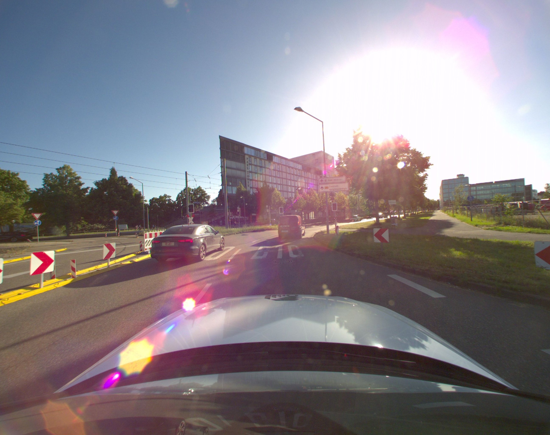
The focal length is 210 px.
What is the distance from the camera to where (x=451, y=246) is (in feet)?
27.9

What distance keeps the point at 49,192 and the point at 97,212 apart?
9435mm

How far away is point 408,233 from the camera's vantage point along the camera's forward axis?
1566cm

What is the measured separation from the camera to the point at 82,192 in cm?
4212

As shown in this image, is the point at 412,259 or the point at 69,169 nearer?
the point at 412,259

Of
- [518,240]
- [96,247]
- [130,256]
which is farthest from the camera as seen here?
[96,247]

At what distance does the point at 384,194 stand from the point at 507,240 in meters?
14.3

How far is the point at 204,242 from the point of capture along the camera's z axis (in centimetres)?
816

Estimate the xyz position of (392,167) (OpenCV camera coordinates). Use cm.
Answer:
(1230, -516, 2222)

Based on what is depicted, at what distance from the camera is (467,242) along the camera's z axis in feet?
31.4

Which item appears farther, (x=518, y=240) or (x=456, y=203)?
(x=456, y=203)

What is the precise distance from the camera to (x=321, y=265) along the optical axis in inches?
263

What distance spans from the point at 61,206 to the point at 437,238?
53.5 m

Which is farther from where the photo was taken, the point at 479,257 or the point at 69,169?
the point at 69,169

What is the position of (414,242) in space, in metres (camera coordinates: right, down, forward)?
(6.84, 1.27, 10.37)

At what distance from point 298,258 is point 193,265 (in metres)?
3.82

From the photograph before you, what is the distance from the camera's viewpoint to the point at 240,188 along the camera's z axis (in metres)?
55.8

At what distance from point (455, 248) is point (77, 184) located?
57.2m

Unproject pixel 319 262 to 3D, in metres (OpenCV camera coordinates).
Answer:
(1.38, 1.55, 6.96)

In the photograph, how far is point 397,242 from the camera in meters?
9.82

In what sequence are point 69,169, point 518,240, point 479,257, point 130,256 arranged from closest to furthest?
point 479,257 < point 130,256 < point 518,240 < point 69,169

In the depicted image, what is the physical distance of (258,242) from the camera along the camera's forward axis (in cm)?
1368

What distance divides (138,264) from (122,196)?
39897mm
